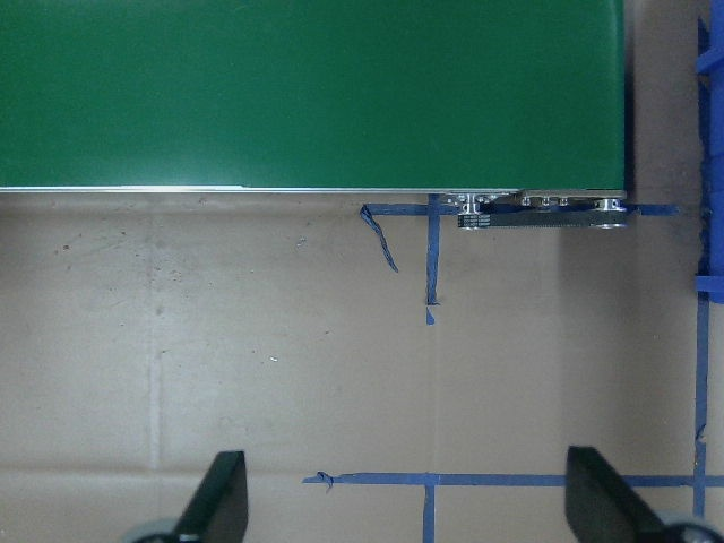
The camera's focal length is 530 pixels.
In this image, the depth of the point at (390, 103) is roughly 0.397 meters.
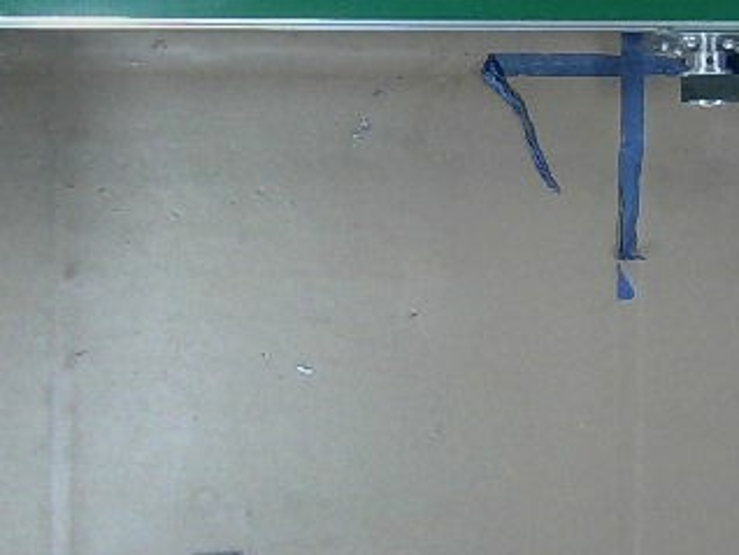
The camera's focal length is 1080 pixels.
In this image, the depth of the point at (477, 509) is roughly 0.480 meters.
